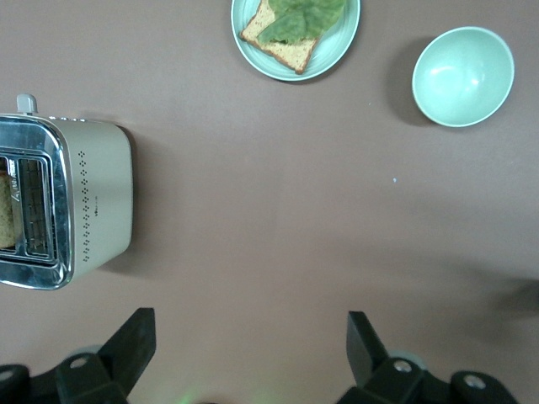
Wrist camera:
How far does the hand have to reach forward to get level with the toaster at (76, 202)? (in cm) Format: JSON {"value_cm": 30.2}
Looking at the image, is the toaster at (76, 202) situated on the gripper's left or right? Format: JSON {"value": "left"}
